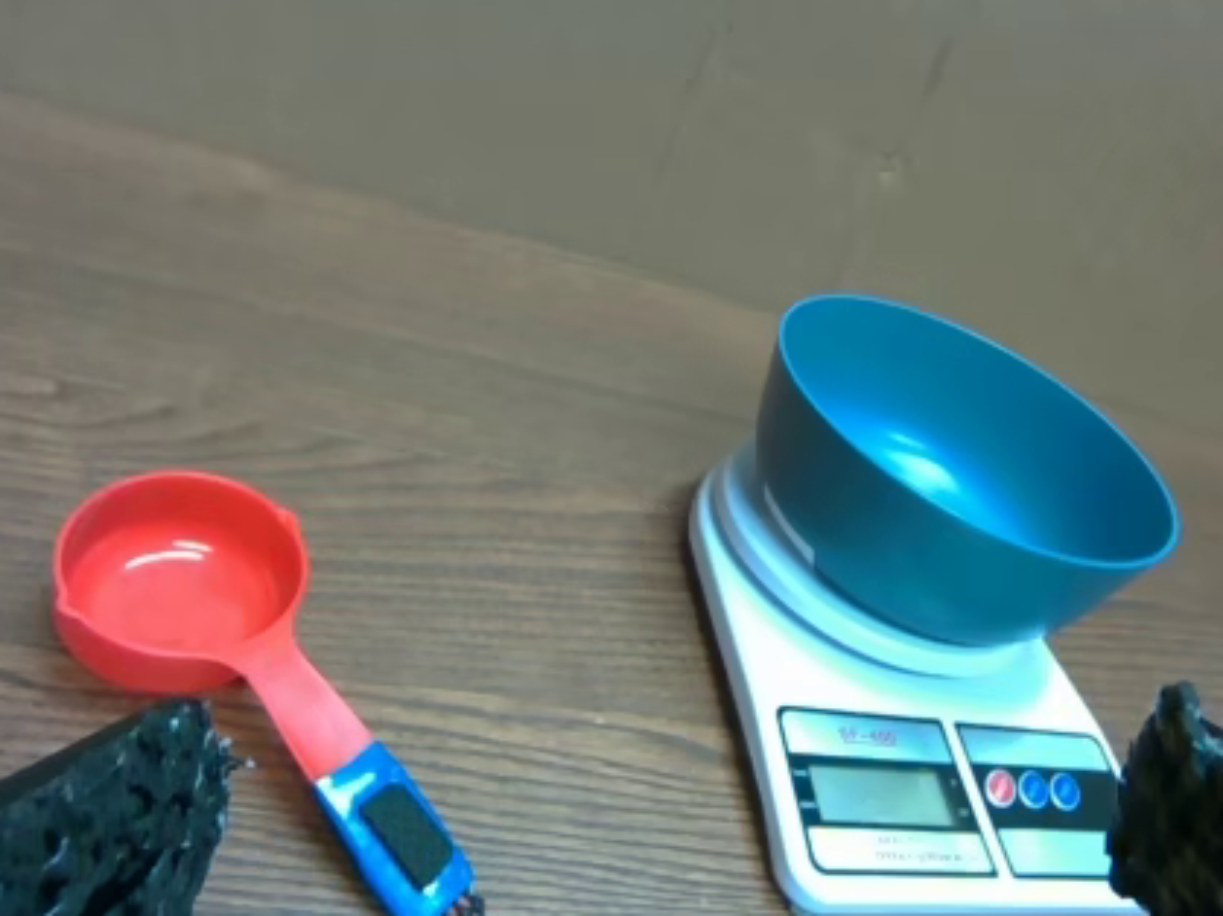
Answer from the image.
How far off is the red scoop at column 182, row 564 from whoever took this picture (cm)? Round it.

about 28 centimeters

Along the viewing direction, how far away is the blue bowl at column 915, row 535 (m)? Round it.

about 0.31 meters

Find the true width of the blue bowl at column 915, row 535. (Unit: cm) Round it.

about 14 centimeters

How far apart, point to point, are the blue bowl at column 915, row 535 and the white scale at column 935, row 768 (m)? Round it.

about 0.08 meters

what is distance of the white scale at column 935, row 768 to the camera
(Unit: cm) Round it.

about 32 centimeters

